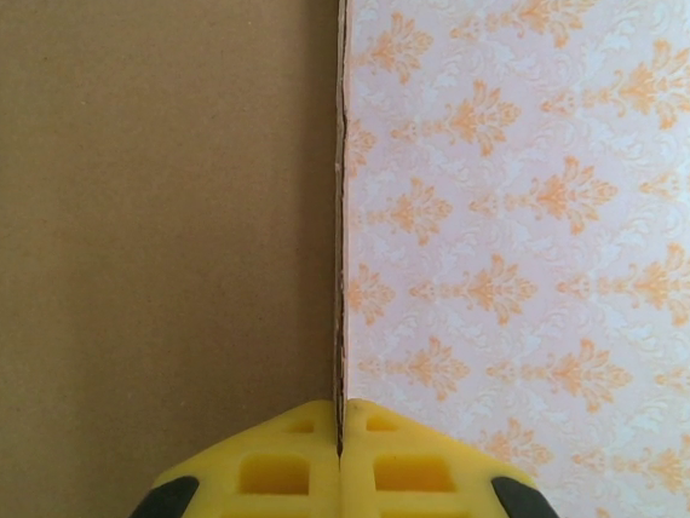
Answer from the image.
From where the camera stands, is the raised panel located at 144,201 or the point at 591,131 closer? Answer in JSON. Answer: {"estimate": "raised panel located at 144,201"}
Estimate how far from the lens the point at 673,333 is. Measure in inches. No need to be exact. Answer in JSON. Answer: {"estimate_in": 14}
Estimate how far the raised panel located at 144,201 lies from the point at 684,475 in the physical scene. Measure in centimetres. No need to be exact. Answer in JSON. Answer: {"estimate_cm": 42}
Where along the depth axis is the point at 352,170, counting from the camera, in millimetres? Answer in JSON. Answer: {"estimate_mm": 439}
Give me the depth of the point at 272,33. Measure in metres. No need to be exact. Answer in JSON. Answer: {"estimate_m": 0.16}
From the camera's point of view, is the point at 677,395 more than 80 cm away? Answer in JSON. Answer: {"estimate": false}
